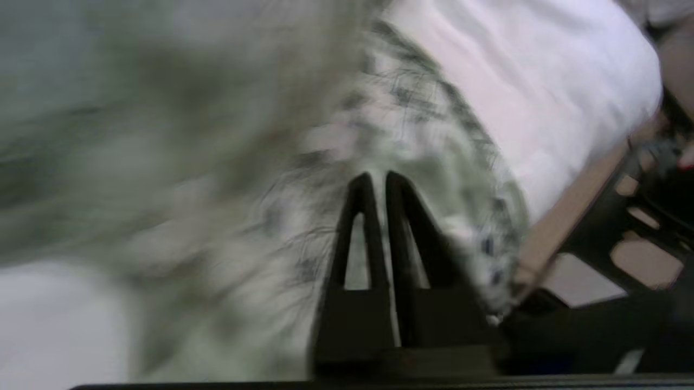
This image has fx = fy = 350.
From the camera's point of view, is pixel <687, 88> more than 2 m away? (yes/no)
No.

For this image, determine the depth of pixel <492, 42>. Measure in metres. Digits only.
0.362

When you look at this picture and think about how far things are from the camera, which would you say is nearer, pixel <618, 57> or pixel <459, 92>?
pixel <459, 92>

